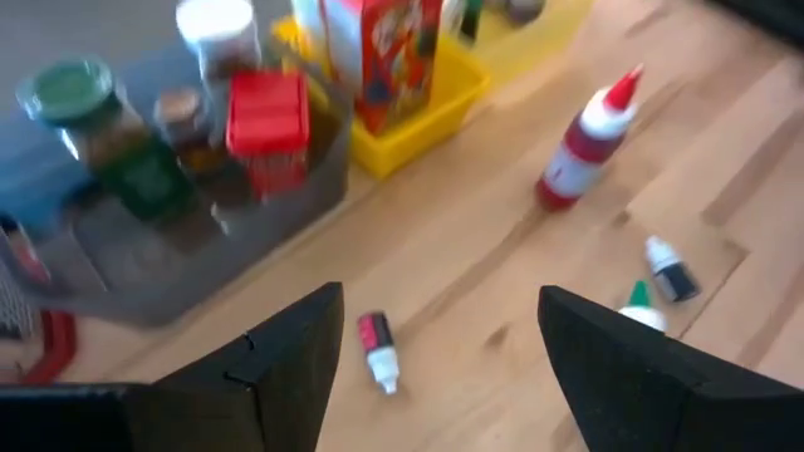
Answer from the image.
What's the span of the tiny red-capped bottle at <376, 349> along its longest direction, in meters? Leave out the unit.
0.050
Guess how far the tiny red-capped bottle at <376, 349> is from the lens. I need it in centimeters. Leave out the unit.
24.6
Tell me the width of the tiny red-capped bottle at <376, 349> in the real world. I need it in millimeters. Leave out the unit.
18
